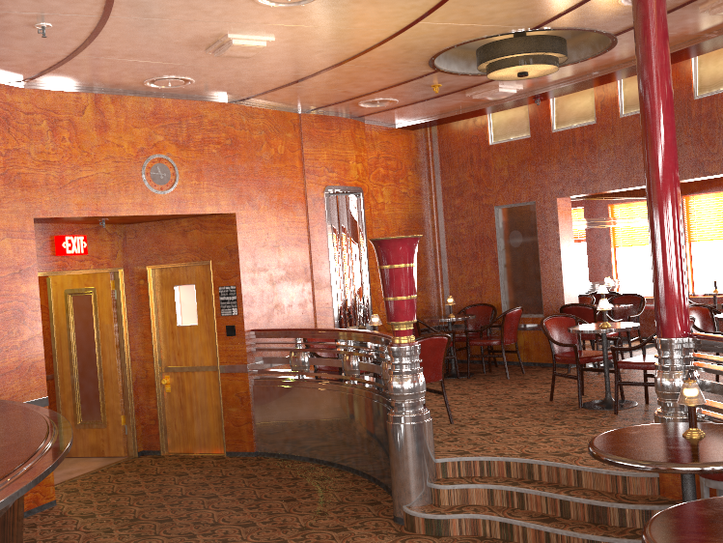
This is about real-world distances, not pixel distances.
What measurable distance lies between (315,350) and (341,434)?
2.75 ft

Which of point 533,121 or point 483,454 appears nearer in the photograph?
point 483,454

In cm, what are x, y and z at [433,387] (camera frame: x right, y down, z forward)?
(81, 130, 957)

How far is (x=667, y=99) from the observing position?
5.23 meters

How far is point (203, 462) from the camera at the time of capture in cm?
856

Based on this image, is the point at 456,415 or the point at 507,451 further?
the point at 456,415

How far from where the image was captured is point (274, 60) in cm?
718

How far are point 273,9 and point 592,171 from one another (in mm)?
5225

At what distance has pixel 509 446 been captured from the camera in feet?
21.0

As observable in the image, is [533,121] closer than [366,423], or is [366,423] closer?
[366,423]

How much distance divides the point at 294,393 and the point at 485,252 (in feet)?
12.9

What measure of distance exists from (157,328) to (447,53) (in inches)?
162

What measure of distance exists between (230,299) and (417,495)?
342 centimetres

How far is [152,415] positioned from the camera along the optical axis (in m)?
9.09

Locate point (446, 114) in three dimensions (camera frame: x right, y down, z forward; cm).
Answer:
(104, -192, 1045)

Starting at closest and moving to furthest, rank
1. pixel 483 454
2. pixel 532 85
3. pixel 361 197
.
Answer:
1. pixel 483 454
2. pixel 532 85
3. pixel 361 197

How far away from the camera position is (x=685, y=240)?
39.2 feet

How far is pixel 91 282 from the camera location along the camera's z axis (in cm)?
915

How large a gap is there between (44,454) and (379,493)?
3220 millimetres

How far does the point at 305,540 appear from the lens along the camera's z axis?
5.86m

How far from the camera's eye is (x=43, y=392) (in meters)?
7.31

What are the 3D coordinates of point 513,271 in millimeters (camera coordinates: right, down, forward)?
(1937, -7, 10899)

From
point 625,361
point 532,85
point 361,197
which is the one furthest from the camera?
point 361,197
